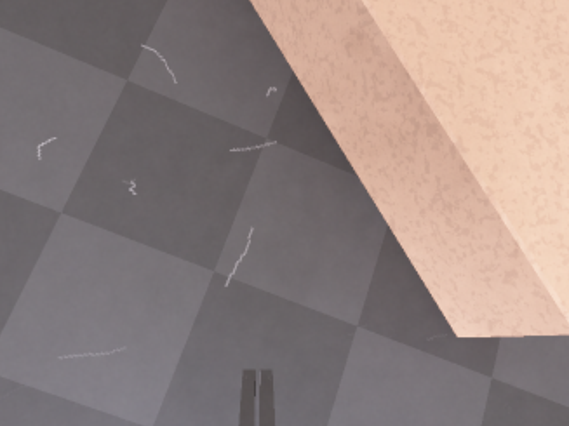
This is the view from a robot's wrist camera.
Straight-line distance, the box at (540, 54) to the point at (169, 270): 5 inches.
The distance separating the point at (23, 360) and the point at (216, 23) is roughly 5 inches.
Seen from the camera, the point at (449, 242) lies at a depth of 5 inches.
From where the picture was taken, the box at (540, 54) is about 5 inches away.
